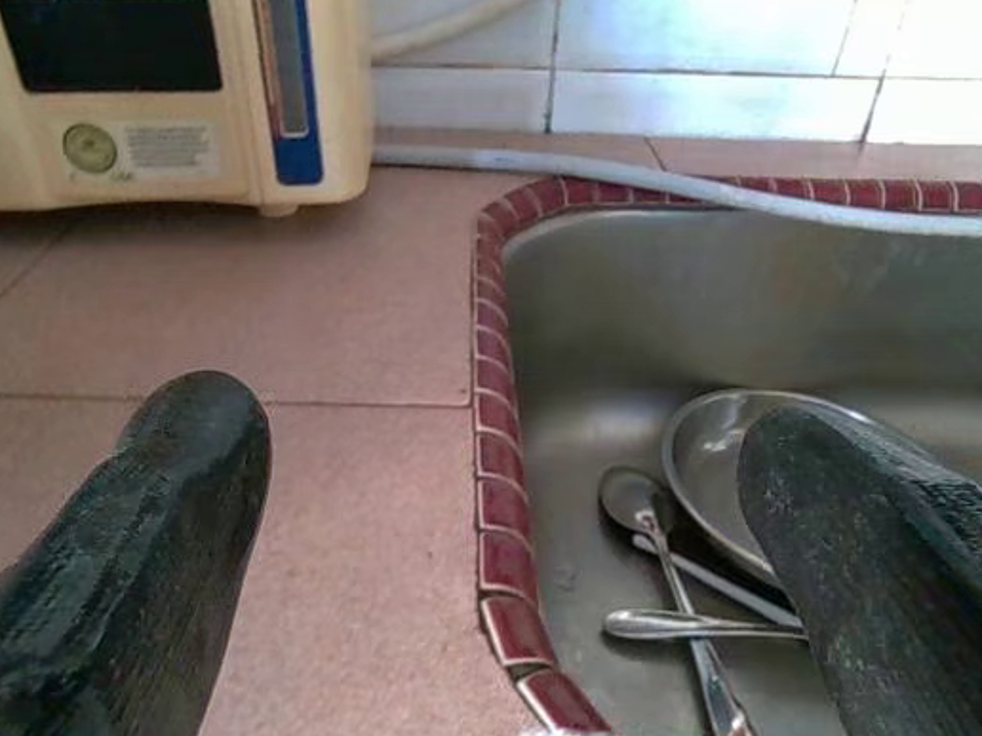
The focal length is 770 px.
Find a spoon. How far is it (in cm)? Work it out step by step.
Position in the image: (634, 624)
Endpoints: (604, 624), (771, 624)
Size in pixels = 771 - 604 = 167 px
True size ~ 8.0 cm
Distance from the camera = focal length * true size / size in pixels = 770 * 8.0 / 167 = 36.9 cm
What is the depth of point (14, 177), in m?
0.295
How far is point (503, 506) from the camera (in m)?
0.210
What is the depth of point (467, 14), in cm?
41.9
